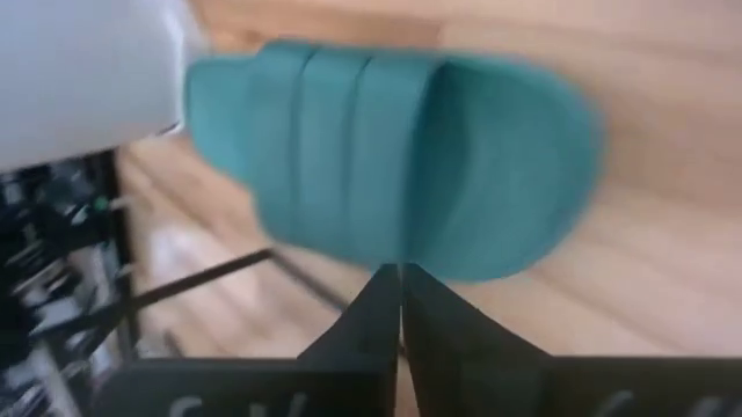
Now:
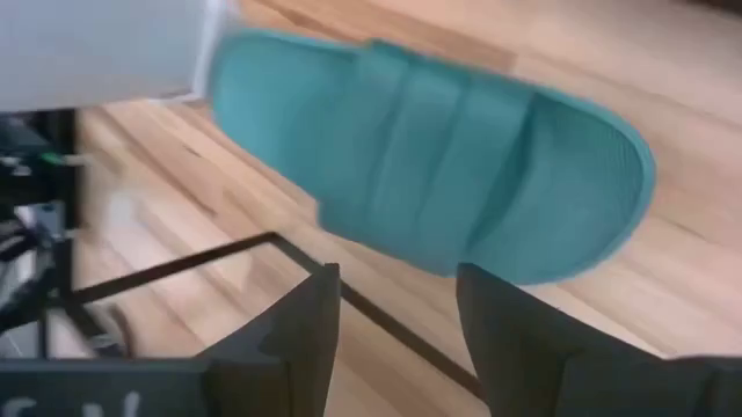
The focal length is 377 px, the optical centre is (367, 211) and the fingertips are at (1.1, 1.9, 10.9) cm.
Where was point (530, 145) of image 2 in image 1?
[465, 120]
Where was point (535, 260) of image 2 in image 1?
[489, 252]
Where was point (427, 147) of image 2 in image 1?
[336, 139]
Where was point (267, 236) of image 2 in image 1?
[264, 253]
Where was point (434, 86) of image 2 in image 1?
[329, 72]
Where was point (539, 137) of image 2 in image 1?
[471, 109]
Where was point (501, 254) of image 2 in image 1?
[456, 249]
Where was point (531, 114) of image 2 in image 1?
[451, 84]
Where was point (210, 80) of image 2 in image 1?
[190, 112]
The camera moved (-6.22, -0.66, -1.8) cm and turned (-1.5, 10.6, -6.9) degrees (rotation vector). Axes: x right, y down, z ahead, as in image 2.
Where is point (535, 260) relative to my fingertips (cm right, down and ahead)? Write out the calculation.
Same point in image 1: (489, 252)
Lens distortion: small
Corrected for the turn = (489, 252) rotated by (1.5, -10.6, 6.9) degrees = (411, 250)
Parallax in x = 411 - 535 = -124 px
Pixels from centre = 411 - 367 = 44 px
Depth = (focal length · move right - pixels from centre · move ahead) / parallax = (377 · (-6.22) - 44 · (-1.8)) / (-124) = (-2344.94 - (-79.2)) / (-124) = -2265.74 / (-124) = 18.3 cm
Right of the camera = (x - centre x) · depth / focal length = (535 - 367) · 18.3 / 377 = 8.2 cm
Down from the camera = (y - centre y) · depth / focal length = (260 - 211) · 18.3 / 377 = 2.4 cm
Offset = (right, down, depth) - fingertips = (8.2, 2.4, 18.3) - (1.1, 1.9, 10.9) = (7.1, 0.5, 7.4) cm
Between the fingers? no
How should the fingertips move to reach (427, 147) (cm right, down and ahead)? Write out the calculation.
Same point in image 1: (336, 139)
Lens distortion: small
Corrected for the turn = (336, 139) rotated by (1.5, -10.6, 6.9) degrees = (274, 119)
Parallax in x = 274 - 427 = -153 px
Pixels from centre = 274 - 367 = -93 px
Depth = (focal length · move right - pixels from centre · move ahead) / parallax = (377 · (-6.22) - (-93) · (-1.8)) / (-153) = (-2344.94 - 167.4) / (-153) = -2512.34 / (-153) = 16.4 cm
Right of the camera = (x - centre x) · depth / focal length = (427 - 367) · 16.4 / 377 = 2.6 cm
Down from the camera = (y - centre y) · depth / focal length = (147 - 211) · 16.4 / 377 = -2.8 cm
Offset = (right, down, depth) - fingertips = (2.6, -2.8, 16.4) - (1.1, 1.9, 10.9) = (1.5, -4.7, 5.5) cm
Between the fingers? no
